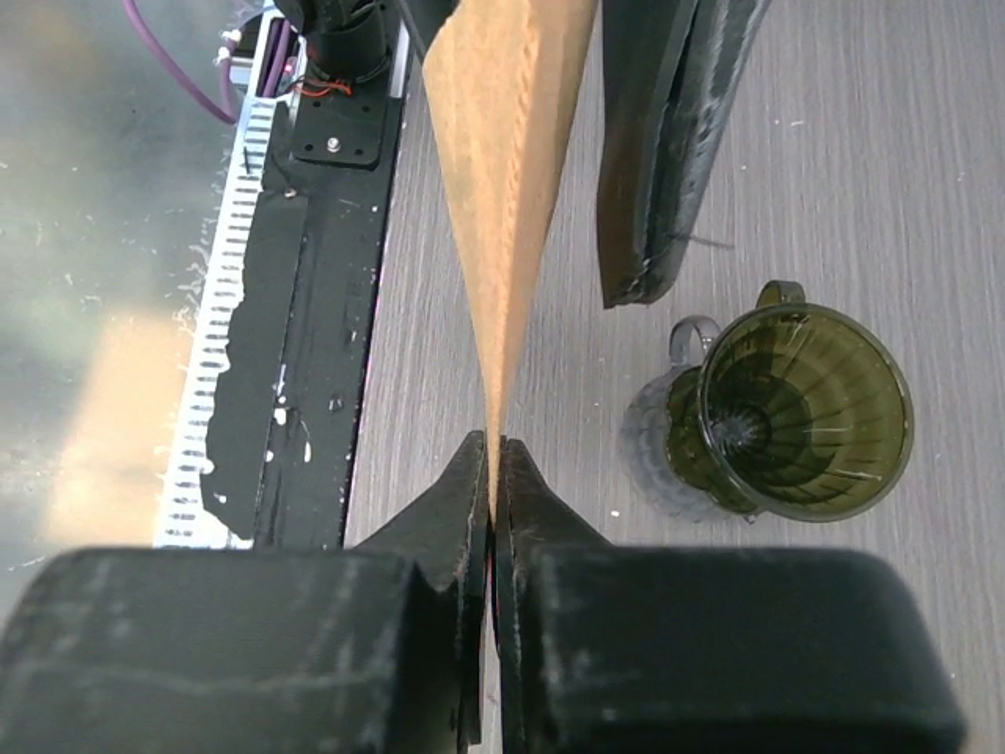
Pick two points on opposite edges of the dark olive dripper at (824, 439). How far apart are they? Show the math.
Real span ≈ 10.4 cm
Opposite edges: (739, 319), (871, 505)
Span in the image = √((871 − 739)² + (505 − 319)²) = 228 px
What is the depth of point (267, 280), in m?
0.47
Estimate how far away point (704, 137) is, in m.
0.09
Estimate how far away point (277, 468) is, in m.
0.44
